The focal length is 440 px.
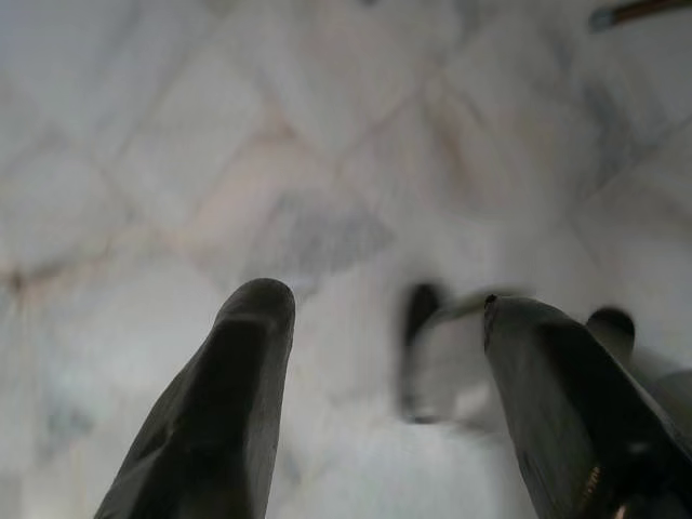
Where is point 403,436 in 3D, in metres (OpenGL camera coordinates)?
(0.080, -0.272, -0.673)

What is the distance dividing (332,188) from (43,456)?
65.8cm

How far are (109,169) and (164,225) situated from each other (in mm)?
129

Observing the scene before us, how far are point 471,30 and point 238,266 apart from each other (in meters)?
0.497

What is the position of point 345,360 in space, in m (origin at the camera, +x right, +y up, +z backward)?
(-0.010, -0.155, -0.672)

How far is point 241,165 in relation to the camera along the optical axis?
0.664 m

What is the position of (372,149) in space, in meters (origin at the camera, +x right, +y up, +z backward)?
(0.031, 0.165, -0.653)

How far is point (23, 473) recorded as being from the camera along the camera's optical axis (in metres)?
0.730

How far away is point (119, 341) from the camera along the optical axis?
0.699 m

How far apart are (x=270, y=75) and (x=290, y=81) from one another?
0.032 metres

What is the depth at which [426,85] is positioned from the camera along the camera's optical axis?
64.6 cm

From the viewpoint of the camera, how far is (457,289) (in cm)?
65.5

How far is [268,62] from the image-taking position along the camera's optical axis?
2.151 ft

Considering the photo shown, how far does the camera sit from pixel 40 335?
707 millimetres

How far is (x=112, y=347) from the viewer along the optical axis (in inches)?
27.57

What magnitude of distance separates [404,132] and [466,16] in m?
0.192

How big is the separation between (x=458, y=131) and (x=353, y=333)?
0.343 m

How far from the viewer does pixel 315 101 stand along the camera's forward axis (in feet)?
2.145
